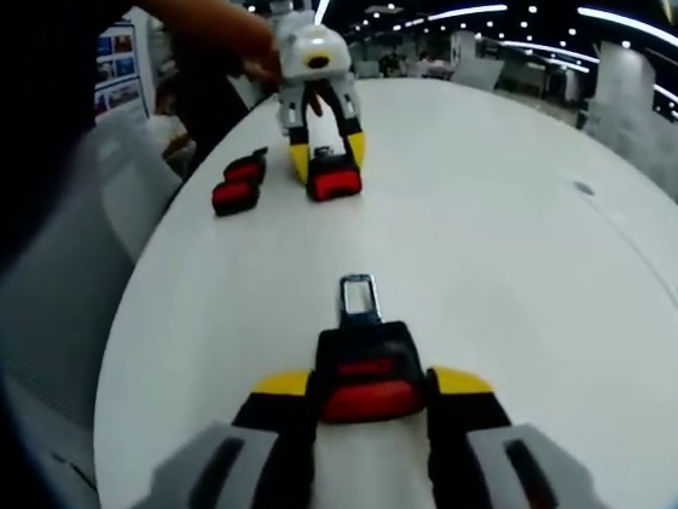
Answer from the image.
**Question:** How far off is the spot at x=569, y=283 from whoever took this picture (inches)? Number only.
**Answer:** 5.6

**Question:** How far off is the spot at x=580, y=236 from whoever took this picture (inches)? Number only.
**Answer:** 7.0

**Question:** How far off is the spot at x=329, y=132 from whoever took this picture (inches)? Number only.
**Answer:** 17.8

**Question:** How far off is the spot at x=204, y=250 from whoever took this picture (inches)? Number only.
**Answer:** 9.0

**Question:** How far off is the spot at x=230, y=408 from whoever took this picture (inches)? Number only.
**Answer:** 4.7

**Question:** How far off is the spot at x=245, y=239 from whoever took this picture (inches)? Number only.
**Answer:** 9.1

